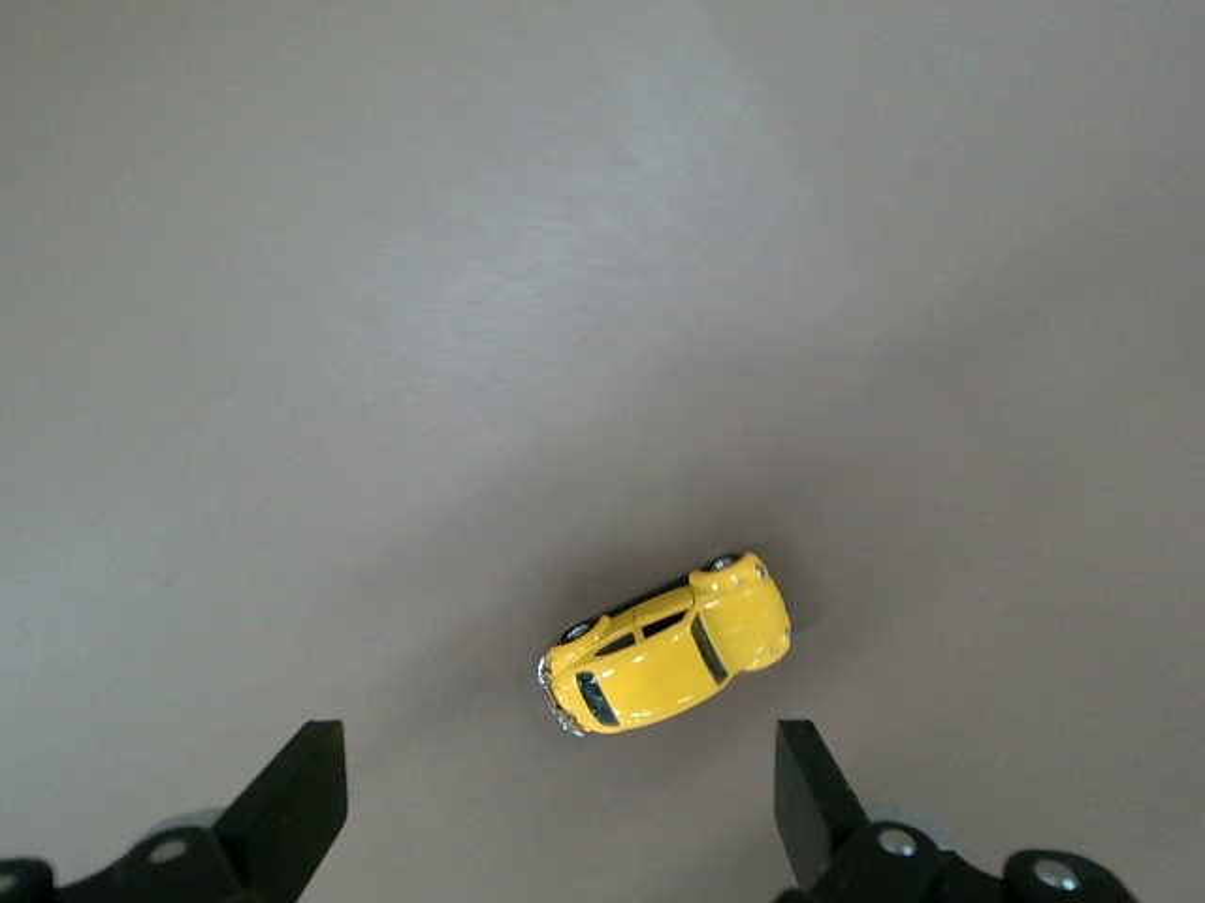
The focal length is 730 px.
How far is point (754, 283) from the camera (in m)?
0.301
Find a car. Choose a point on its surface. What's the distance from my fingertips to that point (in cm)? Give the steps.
Where the fingertips would meet: pixel (562, 735), depth ≈ 16.4 cm
Car: pixel (671, 642), depth ≈ 28.8 cm
Forward = object depth - fingertip depth = 28.8 - 16.4 = 12.4 cm
Right of the fingertips ≈ 3.5 cm
Down from the fingertips ≈ 1.0 cm
Distance = √(forward² + right² + down²) = √(12.4² + 3.5² + 1.0²) = 12.9 cm
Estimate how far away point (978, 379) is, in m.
0.310
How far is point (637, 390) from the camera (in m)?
0.307
